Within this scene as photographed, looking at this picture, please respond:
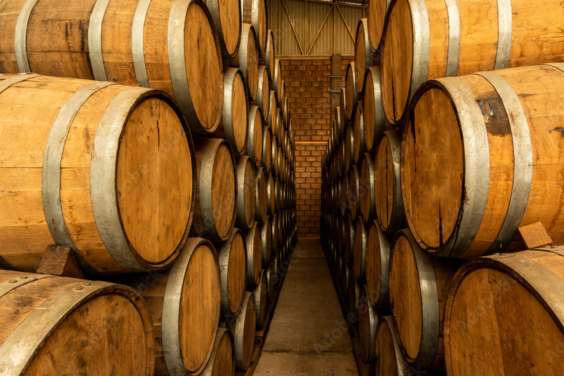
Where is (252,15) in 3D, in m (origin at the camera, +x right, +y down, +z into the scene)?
(-0.30, -1.84, 3.74)

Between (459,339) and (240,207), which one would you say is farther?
(240,207)

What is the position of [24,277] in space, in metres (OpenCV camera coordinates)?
(-0.74, 0.26, 1.03)

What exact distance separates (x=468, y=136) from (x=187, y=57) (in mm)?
1465

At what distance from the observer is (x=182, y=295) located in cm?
173

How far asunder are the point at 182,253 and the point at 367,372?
218cm

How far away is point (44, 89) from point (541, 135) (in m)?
1.84

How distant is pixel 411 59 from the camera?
1835mm

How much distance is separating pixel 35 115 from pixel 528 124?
1738 millimetres

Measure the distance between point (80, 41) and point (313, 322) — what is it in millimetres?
4141

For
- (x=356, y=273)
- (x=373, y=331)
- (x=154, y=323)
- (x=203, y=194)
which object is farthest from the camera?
(x=356, y=273)

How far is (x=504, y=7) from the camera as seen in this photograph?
169cm

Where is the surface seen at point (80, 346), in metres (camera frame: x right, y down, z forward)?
(-0.56, 0.44, 0.98)

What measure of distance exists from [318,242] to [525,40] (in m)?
10.3

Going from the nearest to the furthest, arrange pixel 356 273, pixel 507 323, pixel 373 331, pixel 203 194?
pixel 507 323, pixel 203 194, pixel 373 331, pixel 356 273

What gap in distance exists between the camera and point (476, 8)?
173cm

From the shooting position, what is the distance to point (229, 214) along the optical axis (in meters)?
2.76

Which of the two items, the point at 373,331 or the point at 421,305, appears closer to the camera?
the point at 421,305

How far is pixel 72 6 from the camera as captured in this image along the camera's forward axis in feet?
6.10

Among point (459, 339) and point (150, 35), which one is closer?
point (459, 339)

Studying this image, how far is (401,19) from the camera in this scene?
2039mm

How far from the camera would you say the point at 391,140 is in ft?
7.60

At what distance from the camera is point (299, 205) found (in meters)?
12.8
